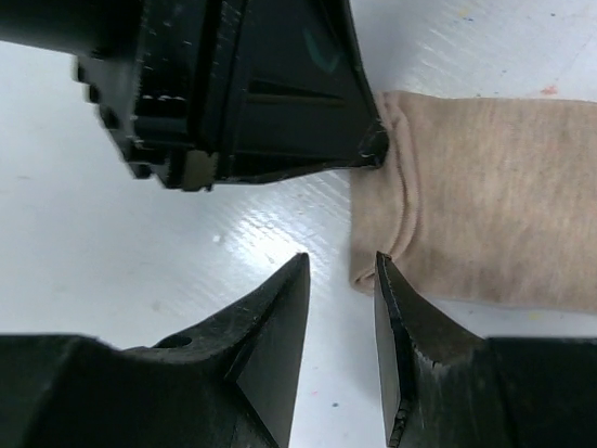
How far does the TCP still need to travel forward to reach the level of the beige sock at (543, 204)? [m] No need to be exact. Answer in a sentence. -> Measured along the approach axis, the fingertips are short of the beige sock at (543, 204) by 0.03 m.
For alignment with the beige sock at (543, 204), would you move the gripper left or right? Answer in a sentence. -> The beige sock at (543, 204) is positioned to the gripper's right.
